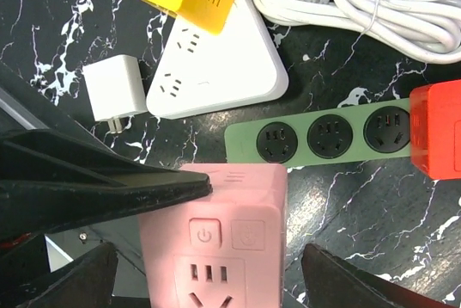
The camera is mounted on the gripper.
Prompt: After exchanging the two side halves of this picture, would the left half contain the red cube adapter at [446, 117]?
Response: yes

Prompt: If a robot misplaced the green power strip onto the red cube adapter's location, which direction in the image fixes it, right or left?
Response: left

Prompt: Someone says the green power strip is nearer to the camera than the red cube adapter. Are they right?
Response: no

Prompt: If a second camera were placed far out along the first camera's view direction, facing back at it, which object would it see as more distant, the red cube adapter or the green power strip?
Response: the red cube adapter

